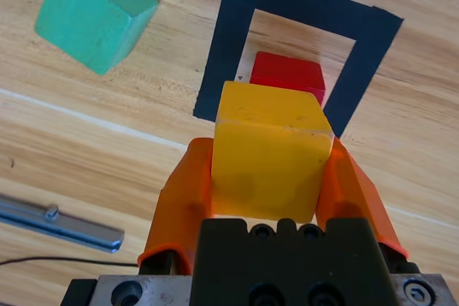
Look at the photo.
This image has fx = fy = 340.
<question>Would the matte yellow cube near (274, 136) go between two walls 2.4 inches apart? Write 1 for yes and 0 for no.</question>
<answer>1</answer>
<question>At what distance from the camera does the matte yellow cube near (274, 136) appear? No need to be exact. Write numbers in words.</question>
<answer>Five inches.</answer>
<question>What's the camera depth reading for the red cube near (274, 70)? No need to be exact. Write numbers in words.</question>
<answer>Seven inches.</answer>
